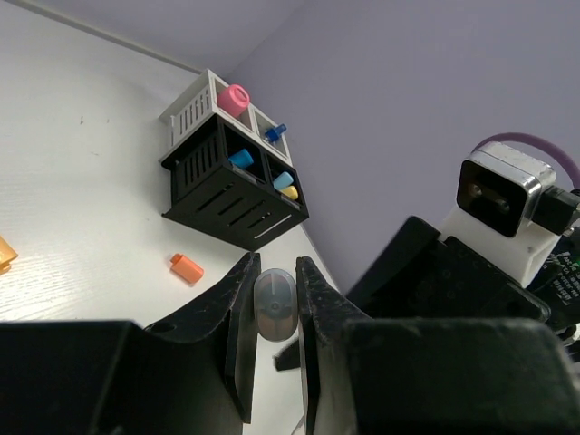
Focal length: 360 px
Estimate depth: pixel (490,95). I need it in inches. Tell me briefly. From the viewpoint of this photo, pixel (490,95) is 28 in away.
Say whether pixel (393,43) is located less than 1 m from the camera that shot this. yes
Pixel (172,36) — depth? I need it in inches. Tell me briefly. Looking through the camera, pixel (172,36) is about 29 in away.
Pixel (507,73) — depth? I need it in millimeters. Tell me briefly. Pixel (507,73) is at a depth of 685 mm.
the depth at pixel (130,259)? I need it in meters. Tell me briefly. The distance between the lens and pixel (130,259) is 0.42 m.
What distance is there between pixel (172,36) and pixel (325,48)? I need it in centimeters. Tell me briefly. The distance separating pixel (172,36) and pixel (325,48) is roughly 34 cm.
